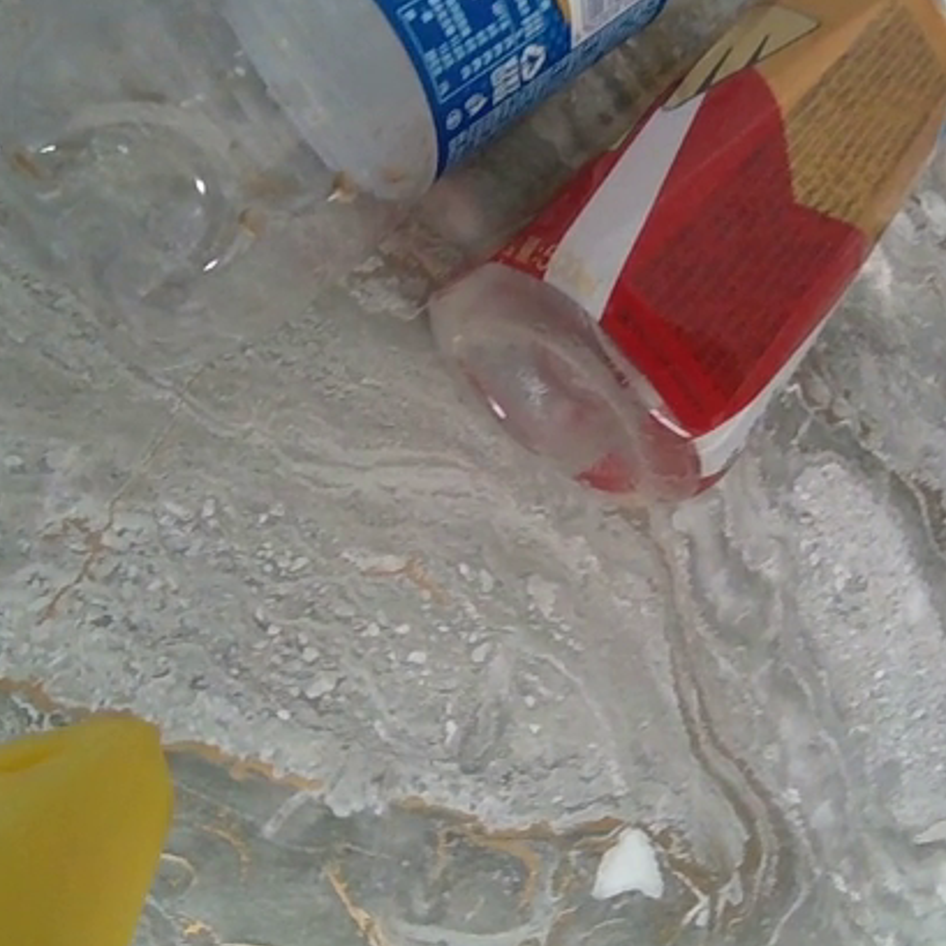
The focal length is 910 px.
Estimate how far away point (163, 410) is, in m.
0.18
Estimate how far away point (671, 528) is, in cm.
24.8
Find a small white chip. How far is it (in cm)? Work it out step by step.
Position in the image: (627, 866)
Edges: (627, 826), (627, 891)
Apparent size = 891 − 826 = 65 px
Actual size ≈ 1.6 cm
Depth = focal length × actual size / apparent size = 910 × 1.6 / 65 = 22.4 cm
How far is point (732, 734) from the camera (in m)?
0.25
